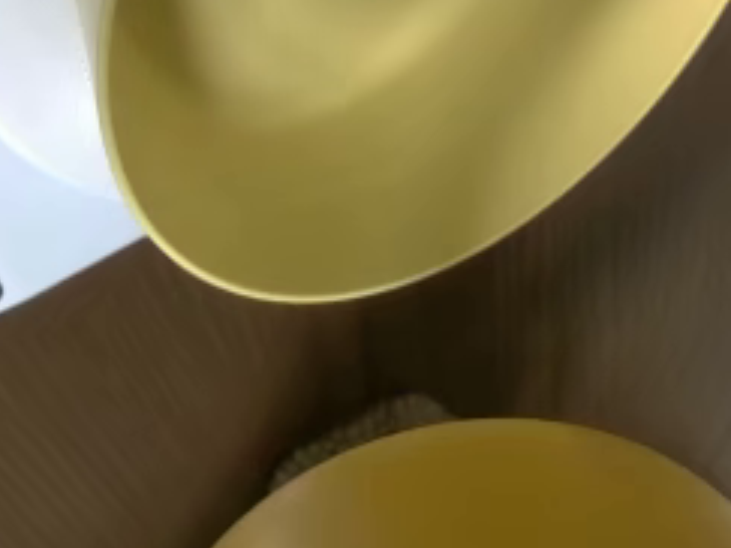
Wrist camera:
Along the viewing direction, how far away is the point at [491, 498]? 79mm, roughly.
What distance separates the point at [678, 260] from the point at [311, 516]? Around 405mm, point to point.
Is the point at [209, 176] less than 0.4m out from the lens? yes
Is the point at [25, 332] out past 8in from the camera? yes
